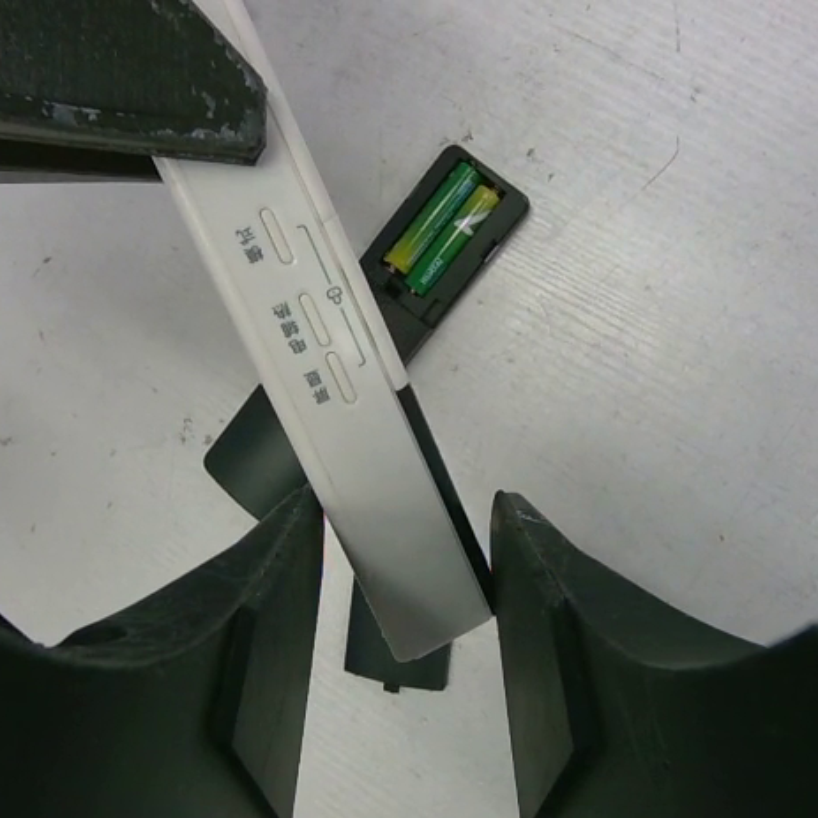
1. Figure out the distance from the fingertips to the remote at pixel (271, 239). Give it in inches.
Around 2.5 in.
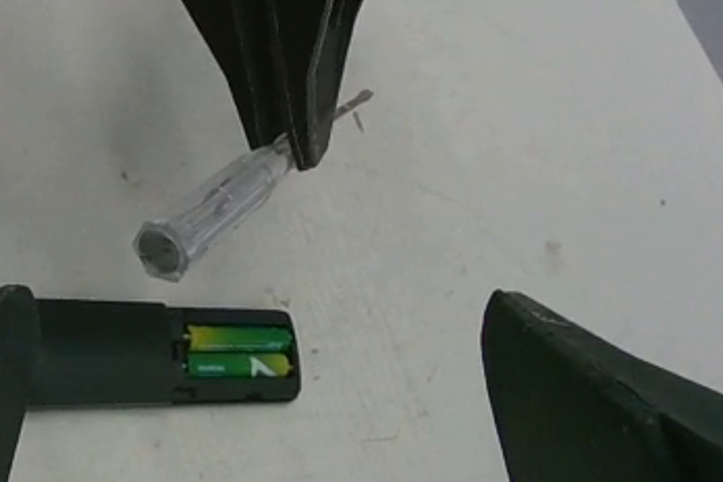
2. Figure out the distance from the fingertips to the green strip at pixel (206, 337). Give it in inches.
Around 6.4 in.
